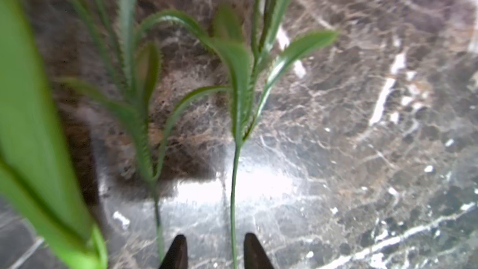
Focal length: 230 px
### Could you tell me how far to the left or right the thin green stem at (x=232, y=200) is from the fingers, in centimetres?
1.0 right

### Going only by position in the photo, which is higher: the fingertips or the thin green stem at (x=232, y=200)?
the thin green stem at (x=232, y=200)

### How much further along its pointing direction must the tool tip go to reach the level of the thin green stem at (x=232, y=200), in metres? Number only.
0.027

